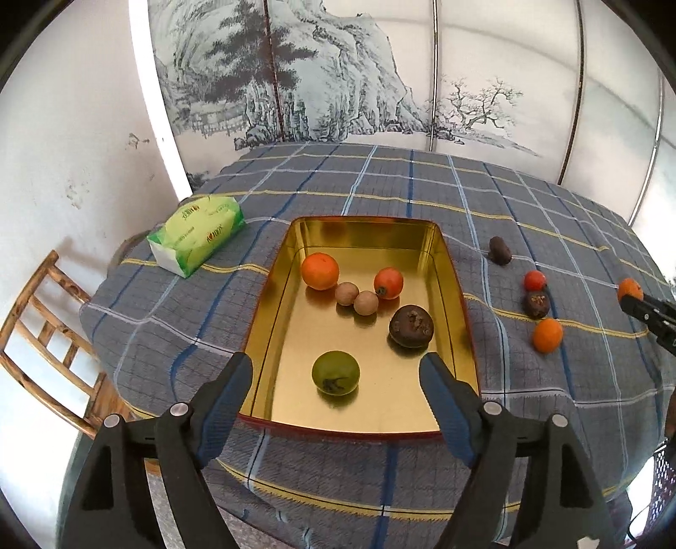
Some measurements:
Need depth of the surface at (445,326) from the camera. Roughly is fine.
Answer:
24 centimetres
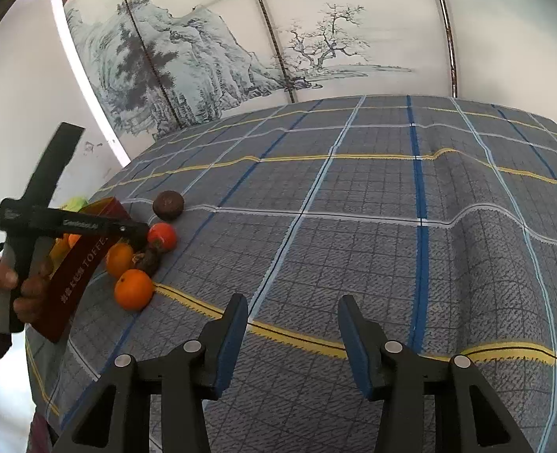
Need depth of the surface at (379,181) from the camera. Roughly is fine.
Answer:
22 centimetres
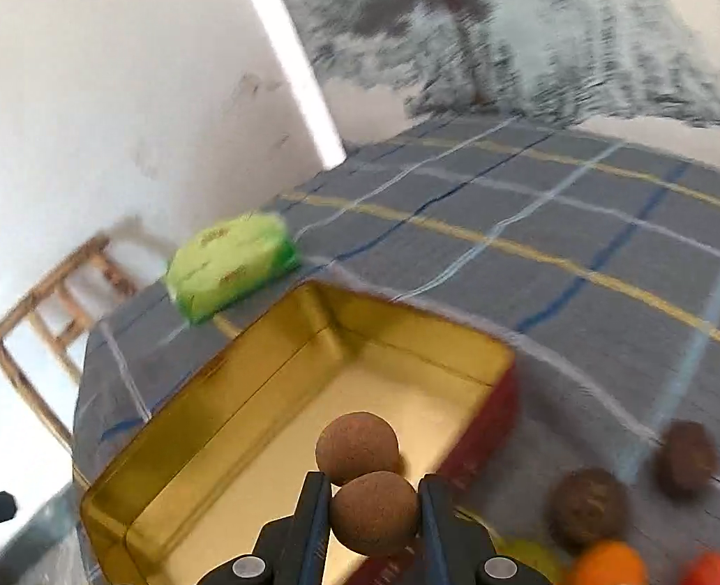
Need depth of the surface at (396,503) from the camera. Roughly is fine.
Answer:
10 centimetres
